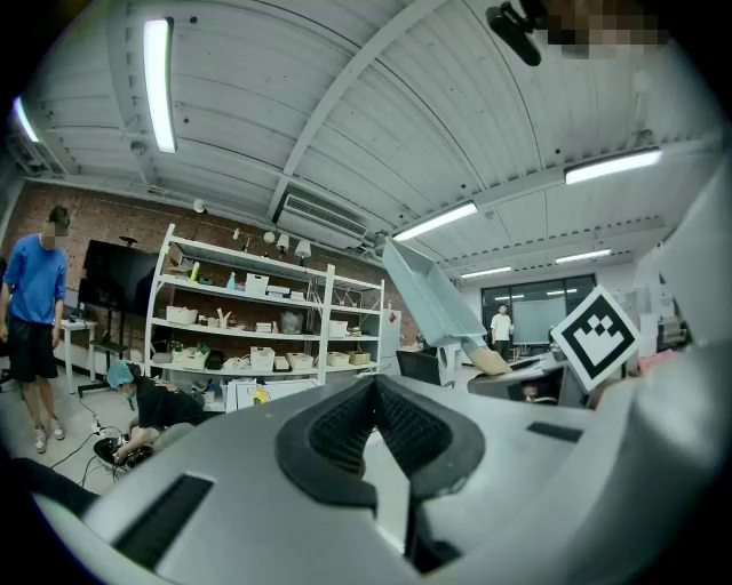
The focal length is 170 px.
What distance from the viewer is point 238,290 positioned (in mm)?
1625

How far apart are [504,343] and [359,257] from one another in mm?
4145

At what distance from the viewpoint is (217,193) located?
6.446ft

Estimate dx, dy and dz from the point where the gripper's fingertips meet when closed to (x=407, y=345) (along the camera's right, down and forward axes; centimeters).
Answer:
(99.3, 130.7, 405.5)

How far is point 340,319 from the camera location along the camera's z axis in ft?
10.047

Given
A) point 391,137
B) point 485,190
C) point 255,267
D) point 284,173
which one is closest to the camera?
point 391,137

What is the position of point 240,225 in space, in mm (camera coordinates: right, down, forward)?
(-1960, -1021, 2219)

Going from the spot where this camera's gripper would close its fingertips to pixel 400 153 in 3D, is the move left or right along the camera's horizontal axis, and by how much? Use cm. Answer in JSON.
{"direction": "right", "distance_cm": 33.7}

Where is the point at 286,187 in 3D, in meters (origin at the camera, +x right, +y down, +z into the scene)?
(-1.112, -1.424, 2.029)

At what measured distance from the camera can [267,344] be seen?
229.0 centimetres

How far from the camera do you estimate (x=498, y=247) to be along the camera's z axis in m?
3.106

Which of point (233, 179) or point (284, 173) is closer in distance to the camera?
point (284, 173)

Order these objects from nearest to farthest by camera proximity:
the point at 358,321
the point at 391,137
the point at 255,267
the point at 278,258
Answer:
the point at 391,137
the point at 255,267
the point at 278,258
the point at 358,321

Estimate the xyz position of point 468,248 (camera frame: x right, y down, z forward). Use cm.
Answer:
(216.2, -93.1, 335.8)

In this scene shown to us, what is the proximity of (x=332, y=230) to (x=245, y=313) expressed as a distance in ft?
5.888

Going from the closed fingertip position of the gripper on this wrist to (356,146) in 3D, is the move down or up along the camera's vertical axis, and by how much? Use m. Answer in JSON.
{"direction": "up", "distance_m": 1.536}

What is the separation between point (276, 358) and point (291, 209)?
1955 mm

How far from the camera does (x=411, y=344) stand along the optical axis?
4.245 metres

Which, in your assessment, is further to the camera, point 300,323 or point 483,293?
point 483,293

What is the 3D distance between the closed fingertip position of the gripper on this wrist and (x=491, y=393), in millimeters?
161

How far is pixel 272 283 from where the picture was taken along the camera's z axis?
245.9 cm

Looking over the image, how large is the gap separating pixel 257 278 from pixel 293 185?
4.291ft

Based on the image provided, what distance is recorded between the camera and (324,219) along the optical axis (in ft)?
7.513

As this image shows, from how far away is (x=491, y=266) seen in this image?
4.253 meters

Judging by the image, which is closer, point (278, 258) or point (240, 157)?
point (240, 157)

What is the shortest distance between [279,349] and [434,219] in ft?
9.284

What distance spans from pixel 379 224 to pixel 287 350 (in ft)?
8.336
